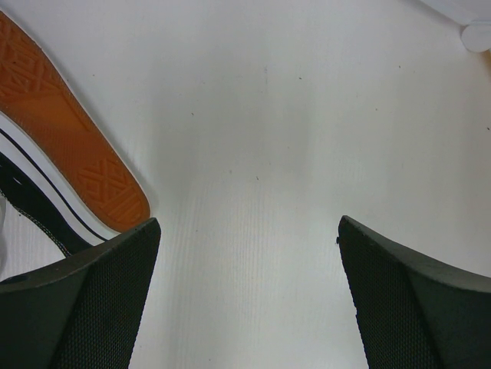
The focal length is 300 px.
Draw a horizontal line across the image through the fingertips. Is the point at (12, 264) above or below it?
In the image, the point at (12, 264) is below the fingertips.
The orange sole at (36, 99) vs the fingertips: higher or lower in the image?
In the image, the orange sole at (36, 99) appears higher than the fingertips.
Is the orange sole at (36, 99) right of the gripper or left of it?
My answer: left.
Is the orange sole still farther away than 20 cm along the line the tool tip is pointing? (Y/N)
N
